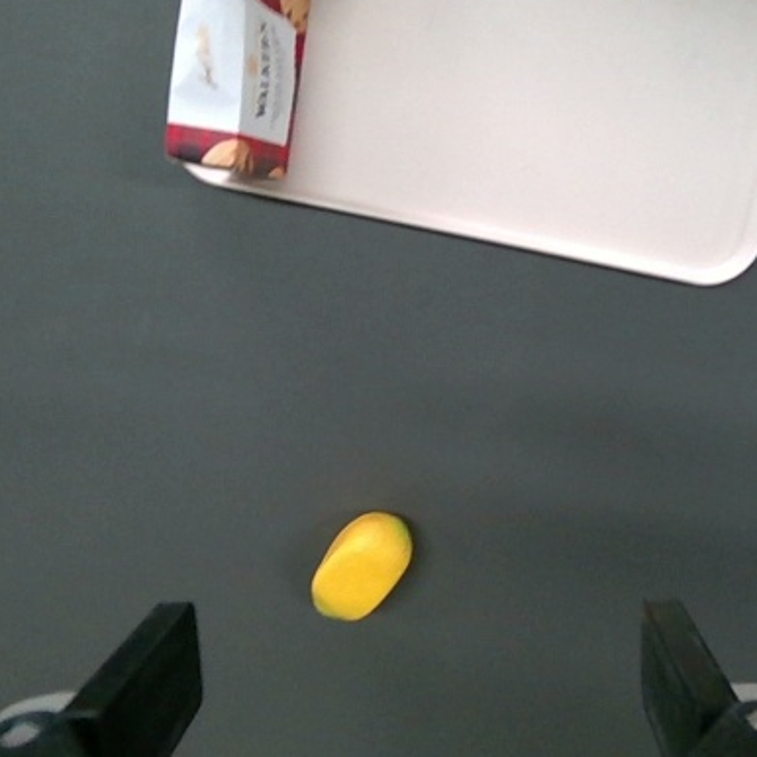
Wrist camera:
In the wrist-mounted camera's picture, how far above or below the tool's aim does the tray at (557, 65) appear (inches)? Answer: 7.1 up
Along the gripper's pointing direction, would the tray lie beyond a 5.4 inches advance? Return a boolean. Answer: True
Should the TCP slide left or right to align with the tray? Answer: right
